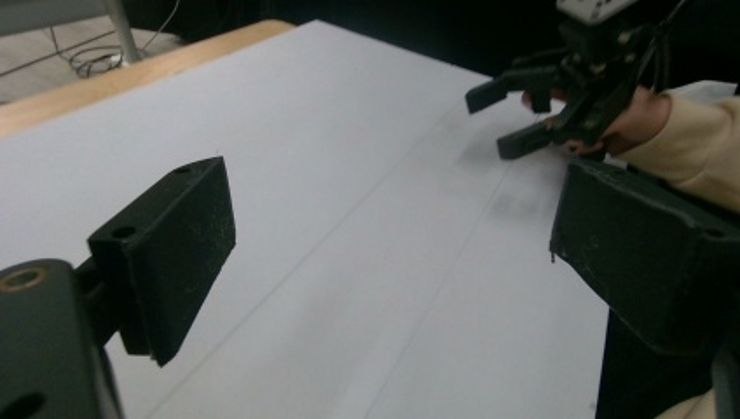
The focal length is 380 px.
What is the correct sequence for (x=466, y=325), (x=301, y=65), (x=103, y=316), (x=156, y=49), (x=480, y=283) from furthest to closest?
(x=156, y=49) → (x=301, y=65) → (x=480, y=283) → (x=466, y=325) → (x=103, y=316)

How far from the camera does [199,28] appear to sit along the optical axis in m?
1.79

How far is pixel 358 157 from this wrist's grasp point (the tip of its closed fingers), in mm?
267

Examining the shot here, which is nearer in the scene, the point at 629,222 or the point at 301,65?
the point at 629,222

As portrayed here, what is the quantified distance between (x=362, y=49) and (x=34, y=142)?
1.384 feet

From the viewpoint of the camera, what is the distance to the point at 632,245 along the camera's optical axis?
74 mm

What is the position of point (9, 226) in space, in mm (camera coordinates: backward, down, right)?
(-266, 12, -254)

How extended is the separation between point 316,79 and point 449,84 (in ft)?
0.60

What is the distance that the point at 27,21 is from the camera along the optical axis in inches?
57.35

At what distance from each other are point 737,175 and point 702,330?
0.39 metres

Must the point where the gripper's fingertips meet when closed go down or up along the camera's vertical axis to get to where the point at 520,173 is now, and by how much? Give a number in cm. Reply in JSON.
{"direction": "up", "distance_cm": 3.2}

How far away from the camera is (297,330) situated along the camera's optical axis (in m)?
0.23

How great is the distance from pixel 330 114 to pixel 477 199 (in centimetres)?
19.0

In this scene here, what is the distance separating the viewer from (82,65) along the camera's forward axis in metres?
1.86

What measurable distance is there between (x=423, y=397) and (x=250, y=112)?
12.99 inches

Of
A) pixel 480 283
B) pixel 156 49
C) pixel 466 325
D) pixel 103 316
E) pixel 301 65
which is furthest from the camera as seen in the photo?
pixel 156 49

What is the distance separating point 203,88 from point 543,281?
1.343 ft

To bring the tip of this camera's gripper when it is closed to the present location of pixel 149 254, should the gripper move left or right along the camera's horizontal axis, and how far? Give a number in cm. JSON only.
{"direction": "left", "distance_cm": 4.2}

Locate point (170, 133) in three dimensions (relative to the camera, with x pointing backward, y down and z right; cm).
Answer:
(-36.5, -7.4, -19.3)

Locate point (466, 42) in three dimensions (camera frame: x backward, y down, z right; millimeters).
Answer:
(-1116, -494, 287)

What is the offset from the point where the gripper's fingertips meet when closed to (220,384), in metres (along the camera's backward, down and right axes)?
(-0.096, 0.099, -0.085)

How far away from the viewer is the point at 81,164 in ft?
1.05

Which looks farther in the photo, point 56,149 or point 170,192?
point 56,149

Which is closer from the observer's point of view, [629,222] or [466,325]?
[629,222]

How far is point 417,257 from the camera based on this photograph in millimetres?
287

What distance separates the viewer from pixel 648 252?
0.231ft

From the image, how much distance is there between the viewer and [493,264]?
0.950 feet
